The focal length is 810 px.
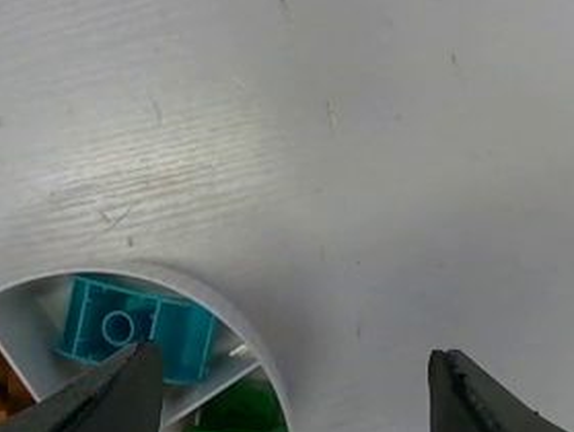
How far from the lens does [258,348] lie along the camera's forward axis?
0.962 ft

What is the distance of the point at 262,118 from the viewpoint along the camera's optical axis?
38.1cm

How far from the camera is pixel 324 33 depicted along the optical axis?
15.03 inches

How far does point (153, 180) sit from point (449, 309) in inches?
6.04

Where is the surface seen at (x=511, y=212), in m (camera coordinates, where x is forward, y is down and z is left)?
(0.385, -0.001, -0.108)

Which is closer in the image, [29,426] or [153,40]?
[29,426]

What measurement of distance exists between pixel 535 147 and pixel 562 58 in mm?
44

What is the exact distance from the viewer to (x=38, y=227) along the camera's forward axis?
378 millimetres

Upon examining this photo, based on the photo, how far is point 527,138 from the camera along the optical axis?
0.39 metres

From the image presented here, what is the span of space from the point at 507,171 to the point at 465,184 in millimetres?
21

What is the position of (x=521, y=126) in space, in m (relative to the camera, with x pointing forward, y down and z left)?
(0.385, -0.043, -0.113)

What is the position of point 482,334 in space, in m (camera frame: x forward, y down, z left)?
(0.385, 0.058, -0.095)

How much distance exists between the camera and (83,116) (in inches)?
14.90

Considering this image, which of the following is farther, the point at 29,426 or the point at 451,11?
the point at 451,11

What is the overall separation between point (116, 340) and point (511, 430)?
0.23 m

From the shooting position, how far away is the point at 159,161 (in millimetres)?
380

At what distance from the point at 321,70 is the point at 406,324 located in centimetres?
12.6

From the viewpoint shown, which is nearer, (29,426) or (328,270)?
(29,426)

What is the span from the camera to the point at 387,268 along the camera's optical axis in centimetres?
38.3

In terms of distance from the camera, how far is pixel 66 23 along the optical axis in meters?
0.38

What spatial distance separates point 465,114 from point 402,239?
0.220ft
